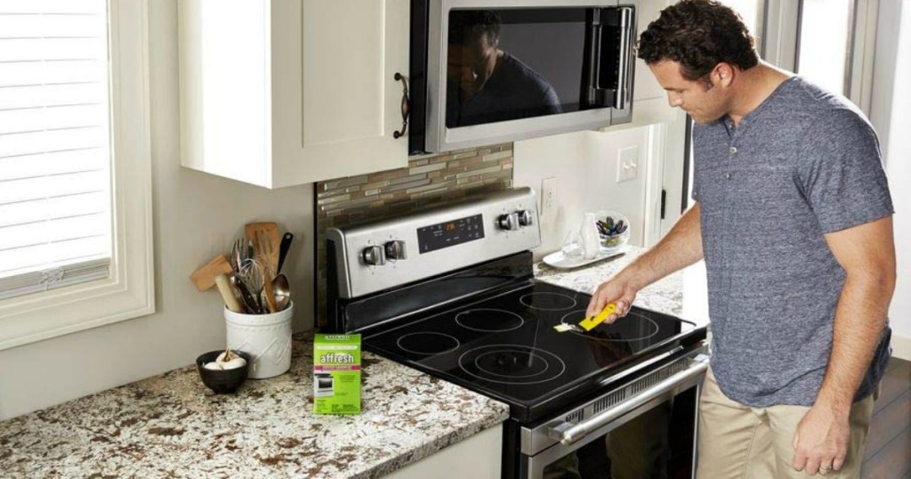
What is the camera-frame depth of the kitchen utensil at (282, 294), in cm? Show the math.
Edges: (278, 274), (285, 308)
Physical span parallel to the image plane ~ 7.2 cm
Span in the image = sqrt((285 - 278)**2 + (308 - 274)**2) = 35 px
Focal length ~ 1030 px
Depth = focal length * physical span / span in the image = 1030 * 7.2 / 35 = 211.9 cm
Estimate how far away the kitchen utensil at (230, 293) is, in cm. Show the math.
Edges: (218, 274), (237, 313)
Physical span parallel to the image plane ~ 8.4 cm
Span in the image = sqrt((237 - 218)**2 + (313 - 274)**2) = 43 px
Depth = focal length * physical span / span in the image = 1030 * 8.4 / 43 = 201.2 cm
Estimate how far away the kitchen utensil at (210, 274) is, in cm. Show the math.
Edges: (193, 285), (229, 261)
Physical span parallel to the image plane ~ 8.7 cm
Span in the image = sqrt((229 - 193)**2 + (285 - 261)**2) = 43 px
Depth = focal length * physical span / span in the image = 1030 * 8.7 / 43 = 208.4 cm
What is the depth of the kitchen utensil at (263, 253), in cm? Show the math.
Edges: (260, 221), (270, 278)
Physical span parallel to the image plane ~ 11.9 cm
Span in the image = sqrt((270 - 260)**2 + (278 - 221)**2) = 58 px
Depth = focal length * physical span / span in the image = 1030 * 11.9 / 58 = 211.3 cm
